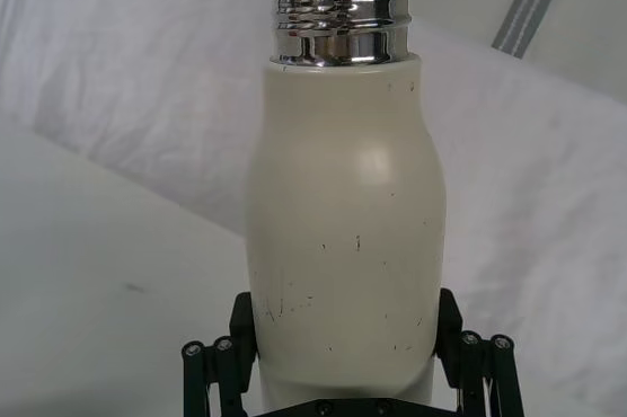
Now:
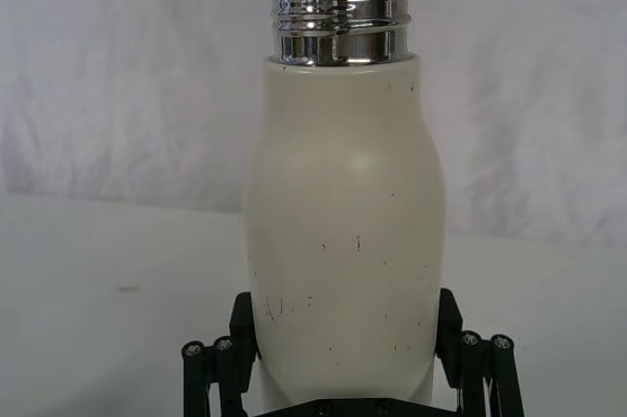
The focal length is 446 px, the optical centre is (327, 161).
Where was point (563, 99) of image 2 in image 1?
[587, 247]
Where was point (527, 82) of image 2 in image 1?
[560, 219]
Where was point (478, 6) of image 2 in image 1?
[543, 135]
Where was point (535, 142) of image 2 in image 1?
[547, 275]
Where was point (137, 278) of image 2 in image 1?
[144, 277]
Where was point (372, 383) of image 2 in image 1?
moved
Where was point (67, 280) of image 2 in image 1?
[78, 254]
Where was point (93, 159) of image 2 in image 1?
[128, 130]
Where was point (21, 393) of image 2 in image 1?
[17, 370]
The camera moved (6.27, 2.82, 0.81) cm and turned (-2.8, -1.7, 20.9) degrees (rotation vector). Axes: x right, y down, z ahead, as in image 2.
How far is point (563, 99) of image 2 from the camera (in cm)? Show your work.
Same point in image 1: (587, 247)
Lens distortion: small
With the camera's turn undone = (587, 247) rotated by (2.8, 1.7, -20.9) degrees = (614, 124)
Disparity in x = 614 - 563 = 51 px
Pixels from centre = 614 - 327 = 287 px
Depth = (focal length · move right - pixels from centre · move ahead) / disparity = (446 · 6.27 - 287 · 0.81) / 51 = (2796.42 - 232.47) / 51 = 2563.95 / 51 = 50.3 cm
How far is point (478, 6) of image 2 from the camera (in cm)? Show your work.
Same point in image 1: (543, 135)
Lens distortion: small
With the camera's turn undone = (543, 135) rotated by (2.8, 1.7, -20.9) degrees = (533, 33)
Disparity in x = 533 - 478 = 55 px
Pixels from centre = 533 - 327 = 206 px
Depth = (focal length · move right - pixels from centre · move ahead) / disparity = (446 · 6.27 - 206 · 0.81) / 55 = (2796.42 - 166.86) / 55 = 2629.56 / 55 = 47.8 cm
